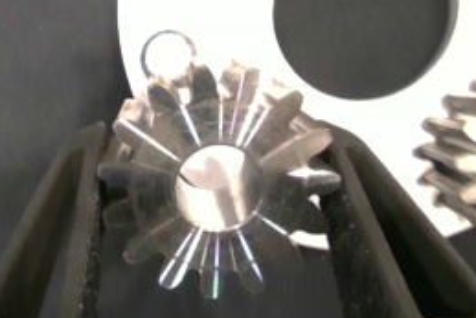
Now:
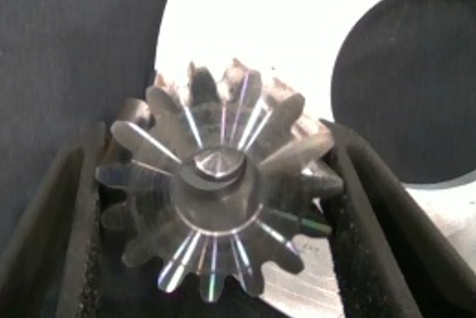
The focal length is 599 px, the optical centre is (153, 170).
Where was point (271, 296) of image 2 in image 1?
hidden
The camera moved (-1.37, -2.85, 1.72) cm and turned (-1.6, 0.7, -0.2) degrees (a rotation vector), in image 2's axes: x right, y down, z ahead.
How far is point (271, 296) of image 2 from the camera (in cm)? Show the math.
Same point in image 1: hidden, so can't triangulate
Depth by eye ≈ 15.8 cm
